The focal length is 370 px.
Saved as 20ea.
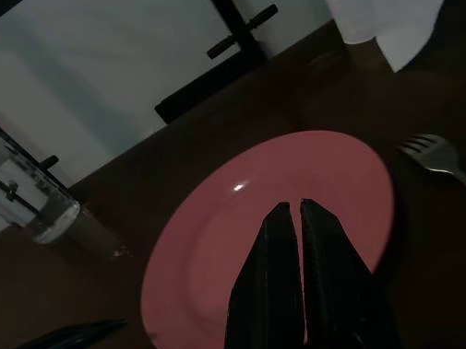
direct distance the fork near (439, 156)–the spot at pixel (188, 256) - 20.0 centimetres.
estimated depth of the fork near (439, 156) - 24.3 centimetres.
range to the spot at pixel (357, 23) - 40.8 centimetres.
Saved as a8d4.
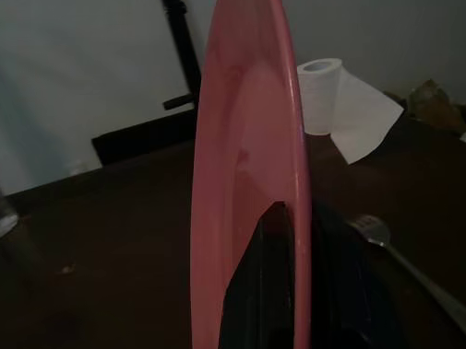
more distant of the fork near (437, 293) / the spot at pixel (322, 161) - The spot at pixel (322, 161).
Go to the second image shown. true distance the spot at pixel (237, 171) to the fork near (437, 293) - 16.2 centimetres.
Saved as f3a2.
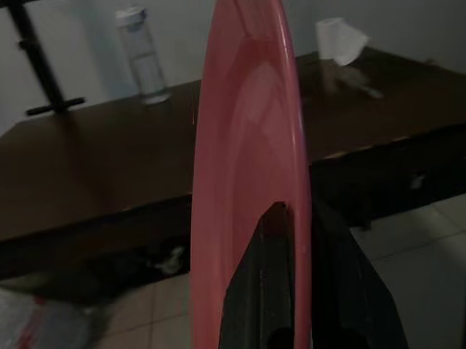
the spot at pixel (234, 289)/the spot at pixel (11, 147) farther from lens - The spot at pixel (11, 147).
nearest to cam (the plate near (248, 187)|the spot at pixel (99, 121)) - The plate near (248, 187).
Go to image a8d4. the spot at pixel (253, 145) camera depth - 15.8 centimetres.
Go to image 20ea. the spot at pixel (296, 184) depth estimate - 30.2 centimetres.
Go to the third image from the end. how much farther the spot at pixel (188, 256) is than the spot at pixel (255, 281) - 23.3 centimetres.
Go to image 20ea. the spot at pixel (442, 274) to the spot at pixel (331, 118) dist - 20.0 centimetres.
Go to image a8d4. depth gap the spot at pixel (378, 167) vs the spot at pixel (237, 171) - 22.6 centimetres.
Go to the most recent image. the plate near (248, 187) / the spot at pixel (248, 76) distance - 4.7 centimetres.
